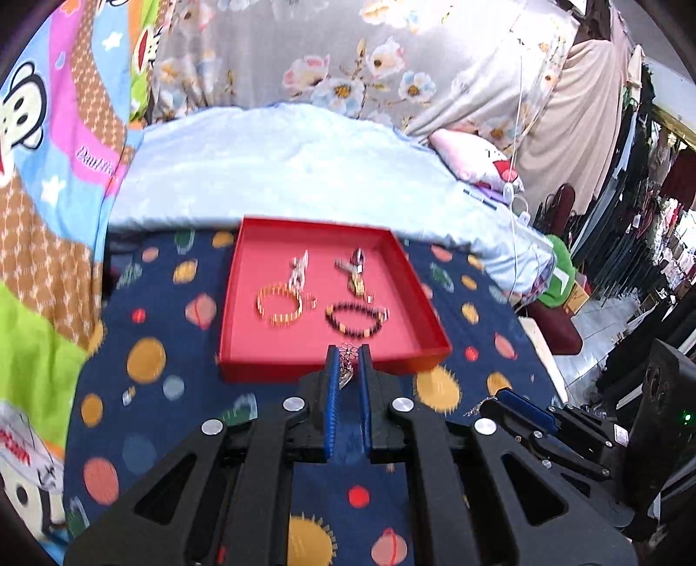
camera to pixel <499, 331> distance pls
Report lengths in m. Just the number.
Answer:
0.398
How far from pixel <264, 500> is pixel <382, 445> in m? Just the number.
Answer:
0.036
Has pixel <424, 305> got more than 0.8 m of space between it and the camera?
Answer:
no
Guess how far pixel <147, 325> is from the lens. Report lengths in m. Just the number.
Answer:
0.253
How far does pixel <246, 450> lie from the point of view of this shot in m? Just the number.
Answer:
0.063
